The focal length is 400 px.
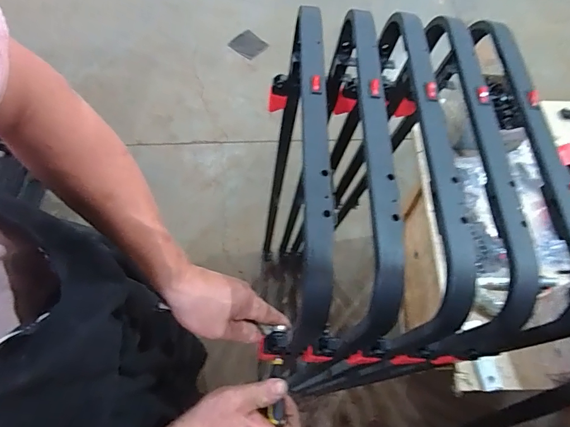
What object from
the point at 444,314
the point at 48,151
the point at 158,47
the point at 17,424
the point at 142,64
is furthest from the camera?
the point at 158,47

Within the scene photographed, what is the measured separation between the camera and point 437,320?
0.434m

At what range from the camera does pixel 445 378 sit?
1266 mm

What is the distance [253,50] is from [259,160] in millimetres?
671

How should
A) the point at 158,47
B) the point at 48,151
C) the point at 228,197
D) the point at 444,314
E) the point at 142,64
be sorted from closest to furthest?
the point at 48,151
the point at 444,314
the point at 228,197
the point at 142,64
the point at 158,47

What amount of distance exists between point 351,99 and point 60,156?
54.6 centimetres

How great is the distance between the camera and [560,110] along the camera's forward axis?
0.895 m

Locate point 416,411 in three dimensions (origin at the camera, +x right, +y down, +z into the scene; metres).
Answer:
(0.423, 0.635, 1.300)

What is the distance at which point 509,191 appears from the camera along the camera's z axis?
0.449 meters

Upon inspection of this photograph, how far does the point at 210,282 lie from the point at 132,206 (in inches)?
4.85

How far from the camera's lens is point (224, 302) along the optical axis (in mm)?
473

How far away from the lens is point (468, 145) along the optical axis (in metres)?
0.814

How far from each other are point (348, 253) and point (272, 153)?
56.5 cm

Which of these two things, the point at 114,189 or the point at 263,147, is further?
the point at 263,147

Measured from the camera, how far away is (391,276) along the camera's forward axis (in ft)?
1.401

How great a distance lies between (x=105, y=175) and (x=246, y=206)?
1.254 m

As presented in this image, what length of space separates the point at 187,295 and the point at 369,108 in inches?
12.32

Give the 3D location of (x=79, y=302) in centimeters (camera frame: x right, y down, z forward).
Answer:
(-17.9, 7.7, 36.2)

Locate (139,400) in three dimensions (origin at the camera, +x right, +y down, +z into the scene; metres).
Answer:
(-0.190, 0.245, 0.544)

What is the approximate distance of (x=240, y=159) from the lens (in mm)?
1762

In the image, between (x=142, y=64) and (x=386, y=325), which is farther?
(x=142, y=64)

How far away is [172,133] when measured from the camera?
1.814 metres

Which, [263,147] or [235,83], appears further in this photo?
[235,83]
